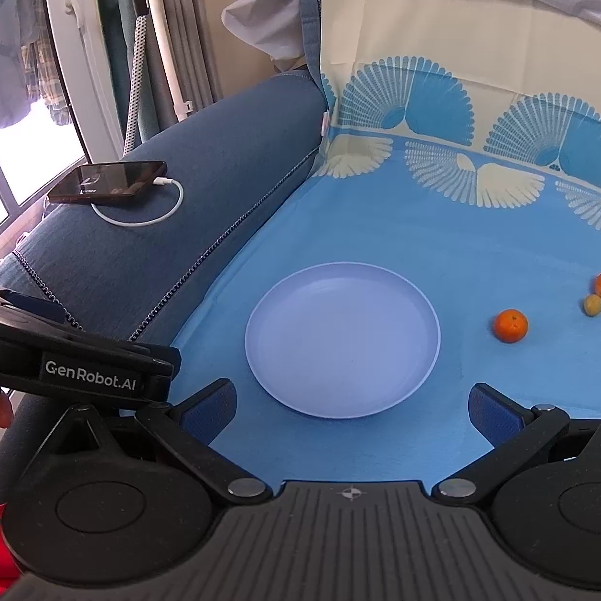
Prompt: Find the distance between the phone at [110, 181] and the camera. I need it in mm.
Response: 326 mm

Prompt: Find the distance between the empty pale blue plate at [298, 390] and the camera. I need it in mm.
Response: 338 mm

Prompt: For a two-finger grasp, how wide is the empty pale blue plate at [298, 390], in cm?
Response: 19.9 cm

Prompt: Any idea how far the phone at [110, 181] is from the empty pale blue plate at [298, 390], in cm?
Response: 31.9 cm

